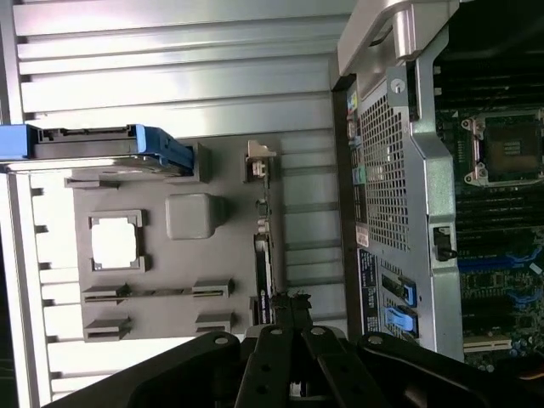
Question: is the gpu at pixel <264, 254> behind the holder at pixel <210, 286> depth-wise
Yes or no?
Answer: No.

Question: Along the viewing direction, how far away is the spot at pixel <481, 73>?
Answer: The depth is 13.2 inches.

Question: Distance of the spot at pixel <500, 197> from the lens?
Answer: 13.4 inches.

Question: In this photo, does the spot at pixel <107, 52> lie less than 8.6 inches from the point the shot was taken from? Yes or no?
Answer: No.

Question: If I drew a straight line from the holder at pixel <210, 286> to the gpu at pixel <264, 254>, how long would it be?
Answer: They're about 3.4 inches apart.

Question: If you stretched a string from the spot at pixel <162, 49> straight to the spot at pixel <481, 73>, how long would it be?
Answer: 13.0 inches

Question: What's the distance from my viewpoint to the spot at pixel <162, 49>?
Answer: About 13.9 inches.

